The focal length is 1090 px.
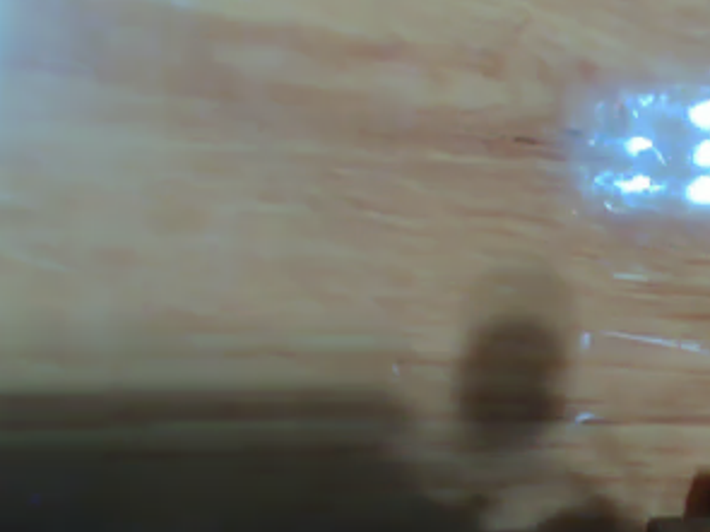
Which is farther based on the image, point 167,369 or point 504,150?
point 504,150

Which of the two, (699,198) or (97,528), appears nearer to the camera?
(97,528)

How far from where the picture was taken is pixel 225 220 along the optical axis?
8.39 inches

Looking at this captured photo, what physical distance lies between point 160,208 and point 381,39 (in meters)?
0.055

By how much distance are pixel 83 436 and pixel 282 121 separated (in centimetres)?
6.9

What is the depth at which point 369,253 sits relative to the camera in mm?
223

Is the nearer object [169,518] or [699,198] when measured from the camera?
[169,518]

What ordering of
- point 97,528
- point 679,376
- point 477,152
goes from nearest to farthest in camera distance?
point 97,528 < point 477,152 < point 679,376

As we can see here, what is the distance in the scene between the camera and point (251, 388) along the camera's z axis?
0.710 ft

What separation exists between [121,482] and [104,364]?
0.88 inches

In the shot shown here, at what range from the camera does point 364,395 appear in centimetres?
22.5

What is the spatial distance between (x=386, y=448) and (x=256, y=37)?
86 mm

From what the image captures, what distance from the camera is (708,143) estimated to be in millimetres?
249

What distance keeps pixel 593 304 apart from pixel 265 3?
0.314 ft

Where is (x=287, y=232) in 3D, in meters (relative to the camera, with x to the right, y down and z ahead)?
(-0.013, -0.007, 0.217)

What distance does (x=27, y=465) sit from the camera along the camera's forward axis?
0.669 ft

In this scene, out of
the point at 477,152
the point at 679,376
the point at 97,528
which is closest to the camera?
the point at 97,528

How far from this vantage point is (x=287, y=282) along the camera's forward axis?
218 millimetres

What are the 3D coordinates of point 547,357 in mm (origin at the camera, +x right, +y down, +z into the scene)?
(43, 20, 238)

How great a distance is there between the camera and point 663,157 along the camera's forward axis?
0.804 feet

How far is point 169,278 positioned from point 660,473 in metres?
0.123

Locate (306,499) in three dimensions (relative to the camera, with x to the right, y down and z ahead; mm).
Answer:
(-10, 47, 222)

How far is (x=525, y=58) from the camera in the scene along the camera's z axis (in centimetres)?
23.2
